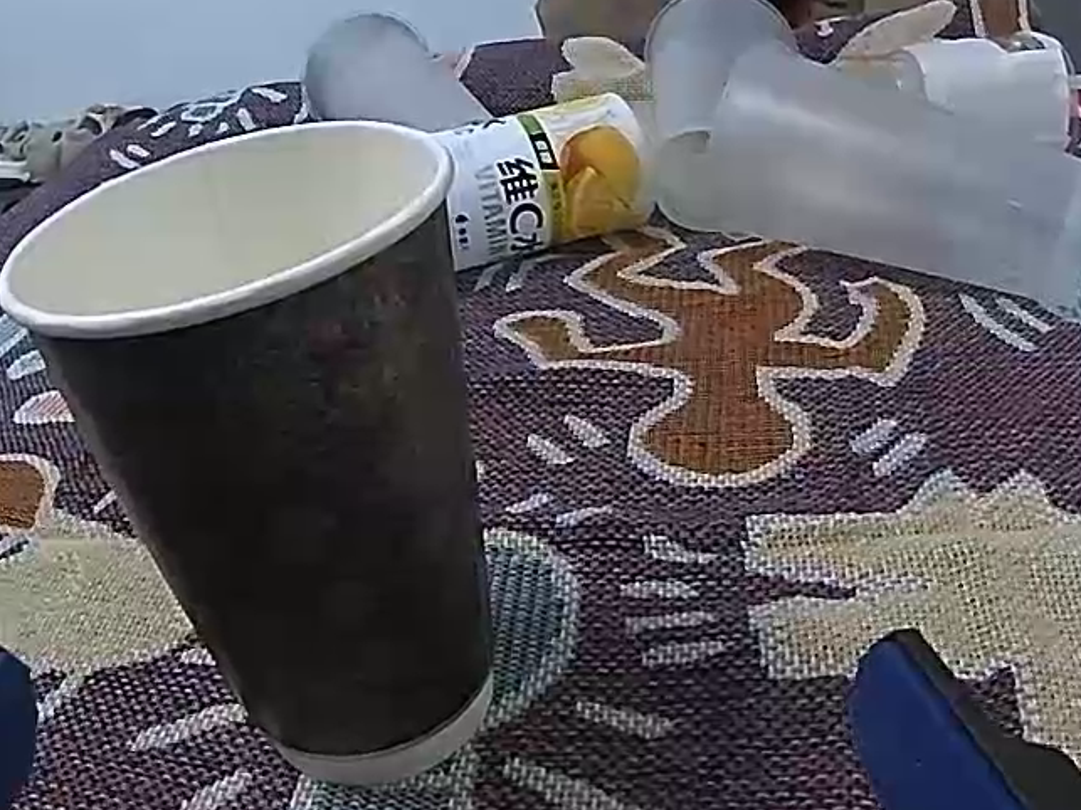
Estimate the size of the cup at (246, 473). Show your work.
Real span ≈ 13.6 cm
Edge pixels: (216, 143), (272, 744)
Apparent span = √((272 − 216)² + (744 − 143)²) = 604 px
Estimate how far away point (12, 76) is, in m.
2.139
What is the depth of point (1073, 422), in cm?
28.4
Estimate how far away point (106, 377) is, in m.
0.164
